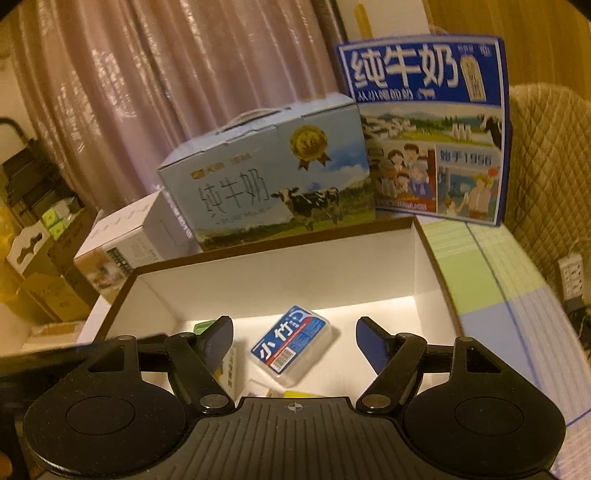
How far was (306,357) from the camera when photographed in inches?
10.70

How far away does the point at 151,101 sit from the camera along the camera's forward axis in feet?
3.456

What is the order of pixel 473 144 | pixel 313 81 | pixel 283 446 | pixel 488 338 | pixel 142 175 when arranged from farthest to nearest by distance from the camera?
pixel 142 175
pixel 313 81
pixel 473 144
pixel 488 338
pixel 283 446

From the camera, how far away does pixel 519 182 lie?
1.233ft

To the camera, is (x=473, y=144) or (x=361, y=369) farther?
(x=473, y=144)

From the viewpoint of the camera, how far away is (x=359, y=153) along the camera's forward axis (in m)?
0.336

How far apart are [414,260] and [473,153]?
182 mm

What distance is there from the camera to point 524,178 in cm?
37.0

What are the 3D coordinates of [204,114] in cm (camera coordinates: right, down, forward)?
(-43.1, -67.4, 114.6)

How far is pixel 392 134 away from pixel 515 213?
0.310 m

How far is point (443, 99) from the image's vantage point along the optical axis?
27.1 cm

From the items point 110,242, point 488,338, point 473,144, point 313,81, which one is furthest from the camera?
point 313,81

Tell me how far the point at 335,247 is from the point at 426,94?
235 mm

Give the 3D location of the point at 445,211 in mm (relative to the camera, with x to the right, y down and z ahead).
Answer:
(232, -69, 381)

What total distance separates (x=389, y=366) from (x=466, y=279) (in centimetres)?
29.4

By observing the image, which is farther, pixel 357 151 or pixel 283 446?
pixel 357 151

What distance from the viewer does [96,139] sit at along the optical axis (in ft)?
3.751

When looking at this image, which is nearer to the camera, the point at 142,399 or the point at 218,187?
the point at 142,399

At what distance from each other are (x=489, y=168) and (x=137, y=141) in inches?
58.89

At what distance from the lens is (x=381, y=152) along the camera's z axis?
37.8cm

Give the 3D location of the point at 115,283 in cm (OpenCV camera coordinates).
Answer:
(-32.9, 5.0, 42.9)

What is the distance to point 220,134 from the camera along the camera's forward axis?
1.163ft

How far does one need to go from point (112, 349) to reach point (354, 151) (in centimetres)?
33.7
